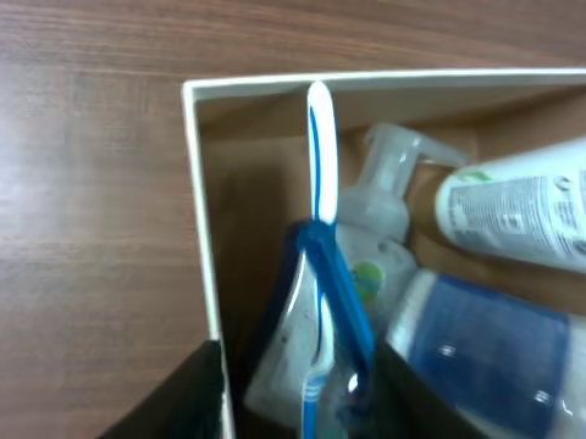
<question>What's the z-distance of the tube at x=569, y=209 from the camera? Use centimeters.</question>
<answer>Approximately 14 centimeters.</answer>
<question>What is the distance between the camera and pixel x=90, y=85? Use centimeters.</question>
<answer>Estimated at 22 centimeters.</answer>
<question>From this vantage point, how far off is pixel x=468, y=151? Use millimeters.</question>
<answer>I'd say 255 millimeters.</answer>
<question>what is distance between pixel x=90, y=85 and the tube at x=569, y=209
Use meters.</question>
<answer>Close to 0.23 meters.</answer>
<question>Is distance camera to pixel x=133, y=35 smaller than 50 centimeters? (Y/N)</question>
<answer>Y.</answer>
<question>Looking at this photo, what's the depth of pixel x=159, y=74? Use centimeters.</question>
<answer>About 22 centimeters.</answer>
